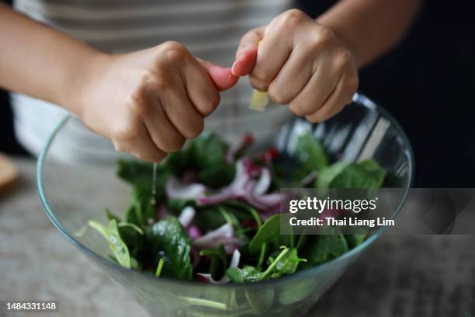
Q: how far the spinach leaf at (351, 175) from the spot at pixel (254, 179)
Measure in cm.
A: 8.5 centimeters
Q: So how far away from us is the spot at pixel (175, 179) in this picture? Measure in cm.
A: 69.2 centimeters
Q: does the spot at pixel (261, 55) sit closer to the lens than the spot at pixel (383, 29) does
A: yes
